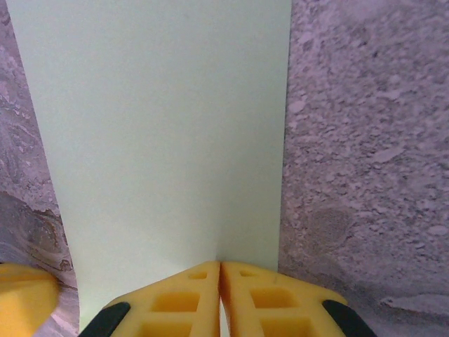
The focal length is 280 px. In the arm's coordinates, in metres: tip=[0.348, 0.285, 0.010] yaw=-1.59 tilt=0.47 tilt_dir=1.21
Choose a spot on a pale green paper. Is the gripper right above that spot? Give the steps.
Pale green paper: pixel (158, 95)
Where the gripper would land: (228, 272)
Error right in the image ~ -0.019 m
Error up in the image ~ 0.060 m
Image right, in the arm's axes = (cos(yaw), sin(yaw)) = (cos(-1.59), sin(-1.59)) = (-0.019, -1.000)
Image up, in the arm's axes = (-sin(yaw), cos(yaw)) = (1.000, -0.019)
Move = error right * image right + error up * image up = -0.019 * (-0.019, -1.000) + 0.060 * (1.000, -0.019) = (0.060, 0.018) m
New position = tip + move = (0.348, 0.285) + (0.060, 0.018) = (0.408, 0.303) m
Length of the move = sqrt(0.060**2 + 0.018**2) = 0.063 m
Lined up (within 0.02 m)? 0.063 >= 0.02, so no
